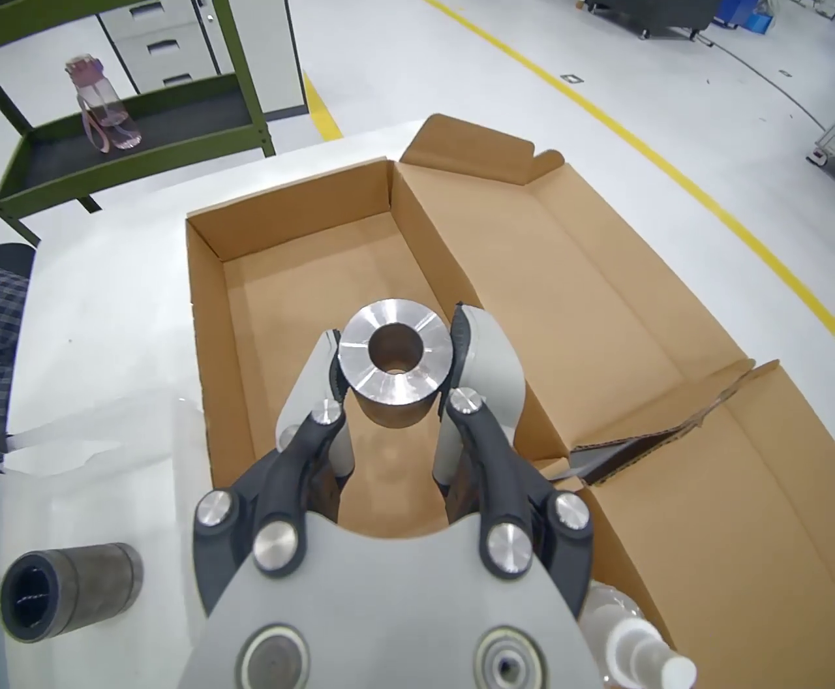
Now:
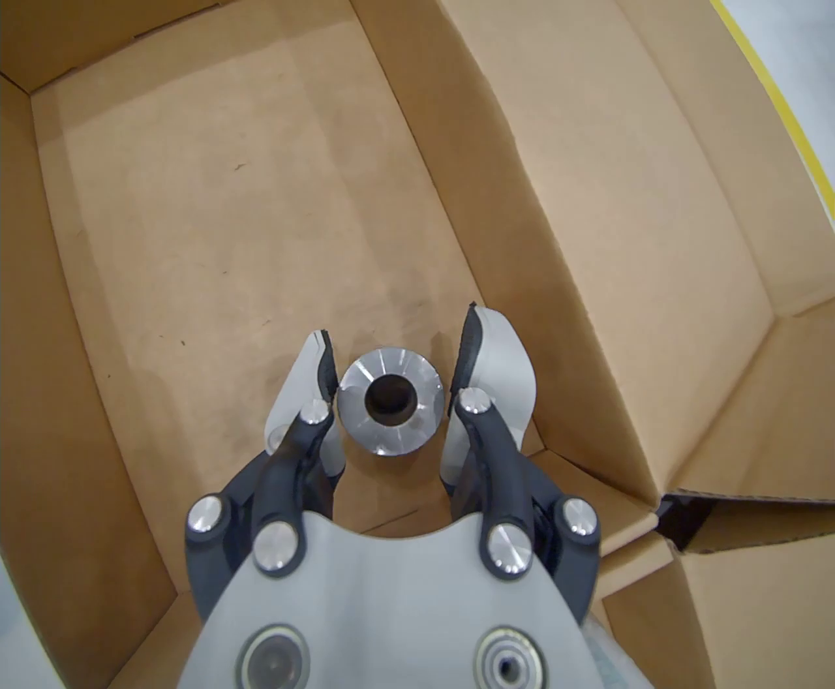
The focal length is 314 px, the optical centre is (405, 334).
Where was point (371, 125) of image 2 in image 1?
[410, 284]
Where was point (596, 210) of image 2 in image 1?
[519, 319]
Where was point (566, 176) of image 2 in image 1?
[503, 305]
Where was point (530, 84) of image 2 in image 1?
[484, 268]
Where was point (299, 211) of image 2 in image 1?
hidden
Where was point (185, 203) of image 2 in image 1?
[311, 322]
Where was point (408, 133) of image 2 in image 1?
[429, 287]
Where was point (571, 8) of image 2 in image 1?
[511, 224]
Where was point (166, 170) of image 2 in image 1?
[301, 306]
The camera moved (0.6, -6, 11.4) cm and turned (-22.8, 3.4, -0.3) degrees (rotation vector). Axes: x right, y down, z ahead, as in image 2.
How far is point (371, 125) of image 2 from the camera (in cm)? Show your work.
Same point in image 1: (410, 284)
Lens distortion: small
Without the rotation = (410, 284) rotated by (22.8, -3.4, 0.3) degrees = (391, 139)
Disparity in x = 391 - 371 = 20 px
Pixels from centre = 391 - 405 = -14 px
Depth = (focal length * move right - pixels from centre * move ahead) / disparity = (314 * 0.6 - (-14) * 11.4) / 20 = (188.4 - (-159.6)) / 20 = 348 / 20 = 17.4 cm
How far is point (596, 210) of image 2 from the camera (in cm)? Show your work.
Same point in image 1: (519, 319)
Lens distortion: too large to triangulate
Estimated depth ~ 11.0 cm
